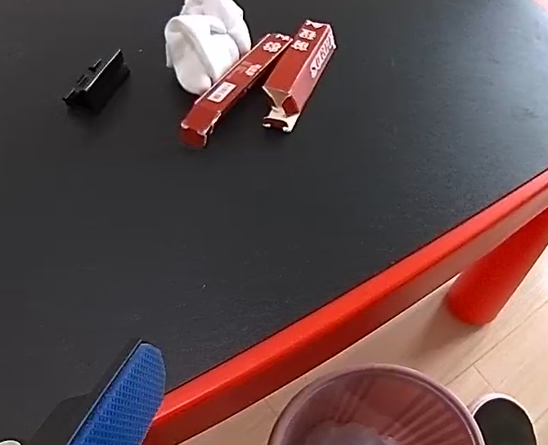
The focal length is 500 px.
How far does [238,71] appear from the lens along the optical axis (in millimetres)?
279

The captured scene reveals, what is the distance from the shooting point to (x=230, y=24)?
0.929 ft

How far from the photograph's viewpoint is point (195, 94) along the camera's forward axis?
0.289 m

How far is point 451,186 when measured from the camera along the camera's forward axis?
10.22 inches

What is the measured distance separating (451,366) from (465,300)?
0.326 ft

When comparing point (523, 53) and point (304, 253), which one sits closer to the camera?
point (304, 253)

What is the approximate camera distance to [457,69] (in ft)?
1.047

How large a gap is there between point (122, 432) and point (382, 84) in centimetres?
26.4

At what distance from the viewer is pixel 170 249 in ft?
0.761

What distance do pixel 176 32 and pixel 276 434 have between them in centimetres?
34.4

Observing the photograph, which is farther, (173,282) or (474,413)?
(474,413)

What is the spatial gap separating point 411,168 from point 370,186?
29mm

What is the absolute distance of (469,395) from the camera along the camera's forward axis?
0.652 m

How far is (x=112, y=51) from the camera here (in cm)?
31.0

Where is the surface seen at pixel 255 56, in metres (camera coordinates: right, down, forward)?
(-0.013, -0.097, 0.287)

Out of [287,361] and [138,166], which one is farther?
[138,166]

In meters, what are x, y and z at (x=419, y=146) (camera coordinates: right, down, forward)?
(0.083, -0.044, 0.276)
